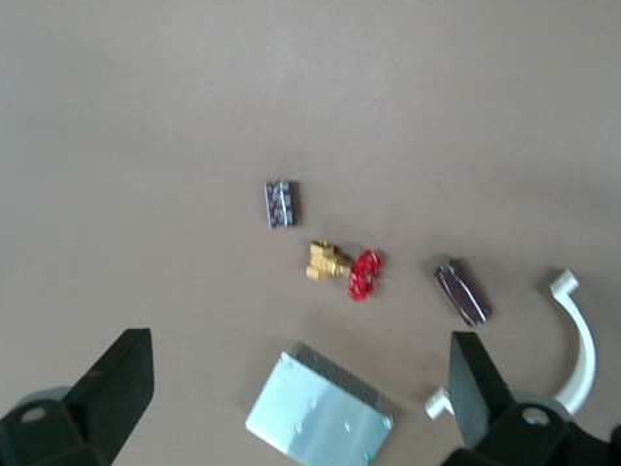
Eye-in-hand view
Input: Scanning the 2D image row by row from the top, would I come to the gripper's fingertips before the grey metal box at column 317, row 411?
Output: yep
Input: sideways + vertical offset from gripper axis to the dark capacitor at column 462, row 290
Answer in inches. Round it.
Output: right: 5 in; down: 3 in
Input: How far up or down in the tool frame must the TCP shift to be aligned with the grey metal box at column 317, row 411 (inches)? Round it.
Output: down: 9 in
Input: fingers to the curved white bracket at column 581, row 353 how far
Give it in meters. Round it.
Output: about 0.41 m
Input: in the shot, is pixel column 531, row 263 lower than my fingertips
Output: nope
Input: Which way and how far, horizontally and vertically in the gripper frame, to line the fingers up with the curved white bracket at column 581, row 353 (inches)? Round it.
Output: right: 10 in; down: 6 in
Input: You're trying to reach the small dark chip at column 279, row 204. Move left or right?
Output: left
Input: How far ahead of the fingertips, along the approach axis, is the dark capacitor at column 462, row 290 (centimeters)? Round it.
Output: about 31 cm
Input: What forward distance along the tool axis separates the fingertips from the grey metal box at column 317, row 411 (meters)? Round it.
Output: about 0.33 m
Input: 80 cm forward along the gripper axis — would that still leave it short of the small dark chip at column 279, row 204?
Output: nope
